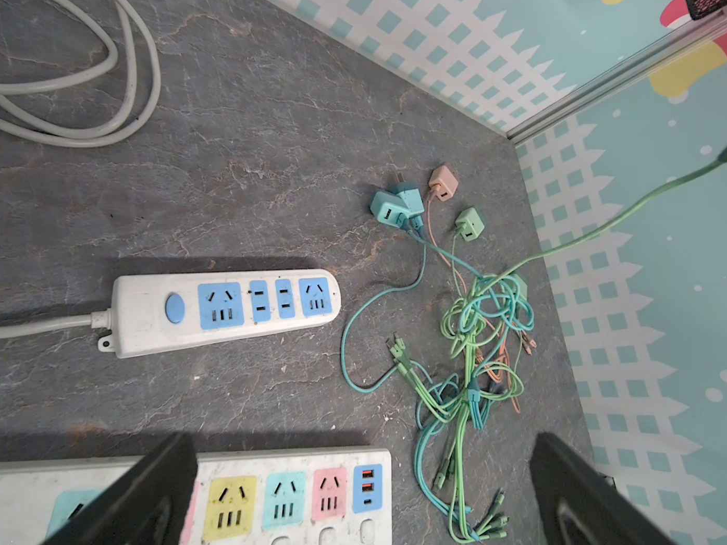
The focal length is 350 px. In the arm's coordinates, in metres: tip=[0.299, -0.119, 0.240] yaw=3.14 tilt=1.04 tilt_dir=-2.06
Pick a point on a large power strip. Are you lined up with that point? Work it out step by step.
Large power strip: pixel (289, 514)
Spot straight below the gripper: (163, 431)
Error right in the picture: about 0.092 m
Error up in the picture: about -0.056 m
Picture right, in the arm's axes = (cos(yaw), sin(yaw)) = (cos(3.14), sin(3.14)) = (-1.000, 0.002)
Picture up, in the arm's axes = (-sin(yaw), cos(yaw)) = (-0.002, -1.000)
Move = error right * picture right + error up * picture up = 0.092 * (-1.000, 0.002) + (-0.056) * (-0.002, -1.000) = (-0.092, 0.056) m
Goal = tip + move = (0.299, -0.119) + (-0.092, 0.056) = (0.207, -0.063) m
Distance to move = sqrt((-0.092)^2 + 0.056^2) = 0.108 m
Lined up (within 0.02 m)? 0.108 >= 0.02, so no
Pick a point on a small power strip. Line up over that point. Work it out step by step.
Small power strip: pixel (171, 312)
Spot straight below the gripper: (163, 431)
Error right in the picture: about -0.016 m (as if seen from straight overhead; perspective puts the point's pixel right of the landing spot)
Error up in the picture: about 0.076 m
Picture right, in the arm's axes = (cos(yaw), sin(yaw)) = (cos(3.14), sin(3.14)) = (-1.000, 0.002)
Picture up, in the arm's axes = (-sin(yaw), cos(yaw)) = (-0.002, -1.000)
Move = error right * picture right + error up * picture up = -0.016 * (-1.000, 0.002) + 0.076 * (-0.002, -1.000) = (0.016, -0.076) m
Goal = tip + move = (0.299, -0.119) + (0.016, -0.076) = (0.315, -0.195) m
Distance to move = sqrt(0.016^2 + (-0.076)^2) = 0.078 m
Lined up before the move (within 0.02 m)? 0.078 >= 0.02, so no
